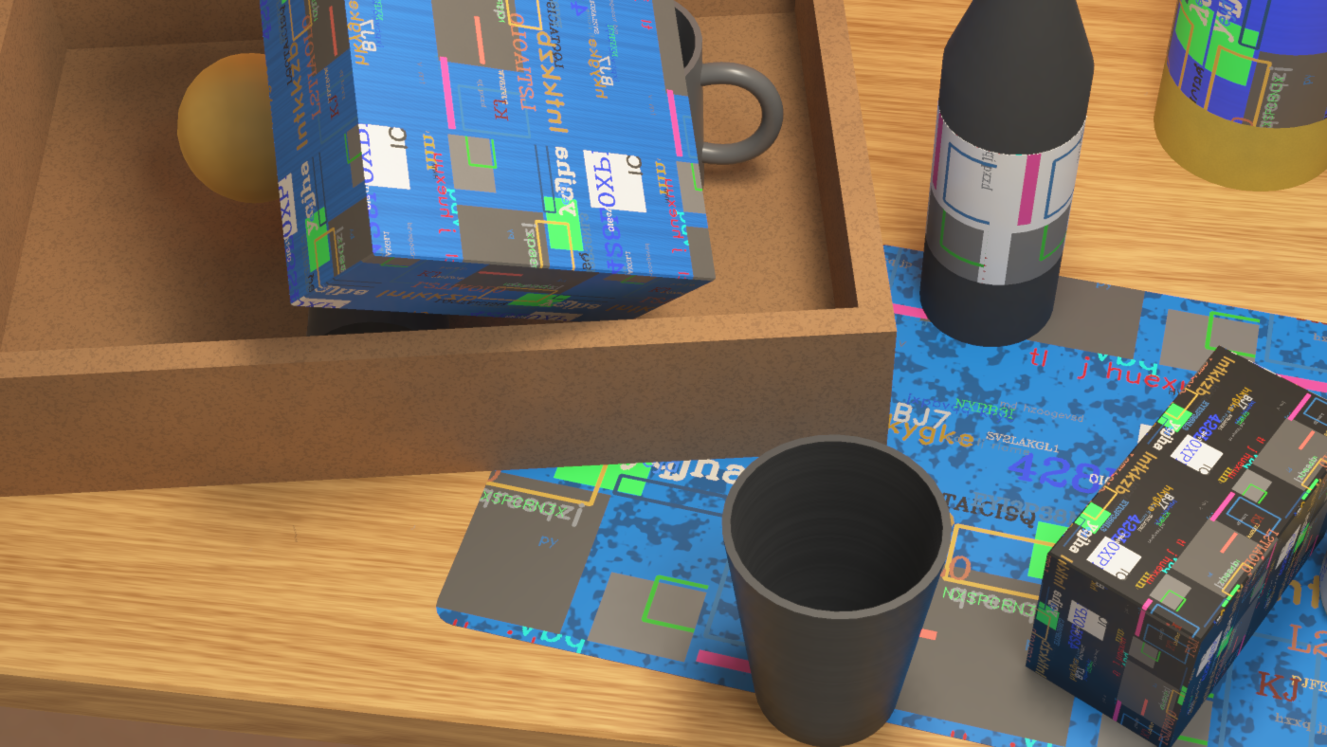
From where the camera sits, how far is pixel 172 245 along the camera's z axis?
95.3cm

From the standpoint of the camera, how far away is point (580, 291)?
2.643 ft

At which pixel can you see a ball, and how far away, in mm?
(231, 129), 886 mm

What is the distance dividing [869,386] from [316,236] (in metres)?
0.233

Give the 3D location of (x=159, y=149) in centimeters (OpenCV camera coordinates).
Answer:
(-24.5, -10.9, 99.7)

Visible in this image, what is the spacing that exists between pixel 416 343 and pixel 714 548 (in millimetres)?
147

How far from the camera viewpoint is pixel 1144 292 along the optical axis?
3.023 feet

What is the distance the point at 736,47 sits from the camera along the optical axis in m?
1.034

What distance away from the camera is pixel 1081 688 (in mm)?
778

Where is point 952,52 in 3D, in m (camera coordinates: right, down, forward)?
(0.114, -0.127, 0.811)

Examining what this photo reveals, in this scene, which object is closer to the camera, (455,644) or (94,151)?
(455,644)

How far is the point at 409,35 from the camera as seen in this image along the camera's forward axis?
75.7cm

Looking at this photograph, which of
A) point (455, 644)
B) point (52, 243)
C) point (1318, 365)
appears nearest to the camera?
point (455, 644)

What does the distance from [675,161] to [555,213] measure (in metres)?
0.068

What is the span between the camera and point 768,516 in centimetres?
75.1

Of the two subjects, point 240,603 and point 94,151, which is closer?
point 240,603

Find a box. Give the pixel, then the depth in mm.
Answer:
(1185, 548), 736 mm

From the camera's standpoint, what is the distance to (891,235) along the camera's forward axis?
95.0cm

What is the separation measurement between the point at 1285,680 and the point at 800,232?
0.300 m
